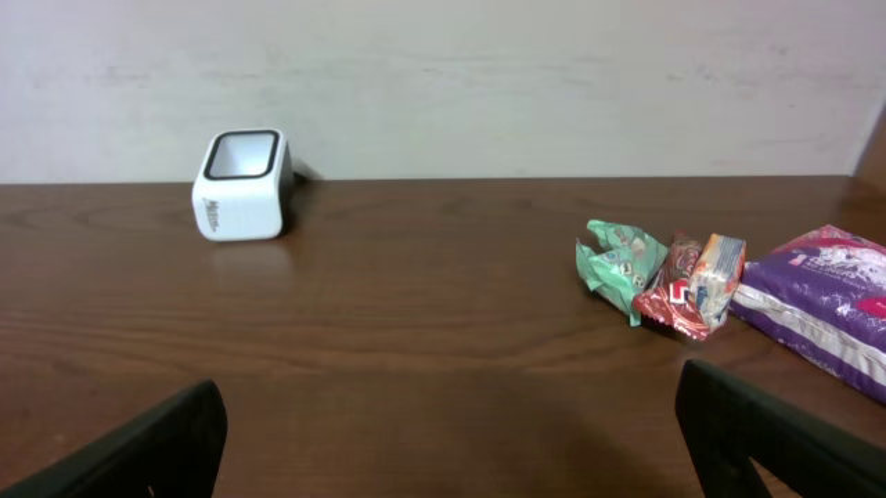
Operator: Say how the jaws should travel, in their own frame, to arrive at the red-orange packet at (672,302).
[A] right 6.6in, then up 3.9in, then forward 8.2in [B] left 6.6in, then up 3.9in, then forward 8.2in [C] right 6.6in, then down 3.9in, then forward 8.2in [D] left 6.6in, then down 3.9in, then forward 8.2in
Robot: C
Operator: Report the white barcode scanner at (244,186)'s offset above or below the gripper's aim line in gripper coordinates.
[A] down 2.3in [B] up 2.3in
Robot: A
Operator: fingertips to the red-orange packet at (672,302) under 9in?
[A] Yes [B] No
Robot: B
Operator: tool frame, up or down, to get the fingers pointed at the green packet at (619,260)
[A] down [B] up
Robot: A
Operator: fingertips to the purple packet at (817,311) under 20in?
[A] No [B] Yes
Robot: B
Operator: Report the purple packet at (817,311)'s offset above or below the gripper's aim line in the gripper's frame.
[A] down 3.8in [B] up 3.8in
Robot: A
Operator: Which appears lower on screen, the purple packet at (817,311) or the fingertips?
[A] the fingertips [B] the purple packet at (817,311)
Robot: A
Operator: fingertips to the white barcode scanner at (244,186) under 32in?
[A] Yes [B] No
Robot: A
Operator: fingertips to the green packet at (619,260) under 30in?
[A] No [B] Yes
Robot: B
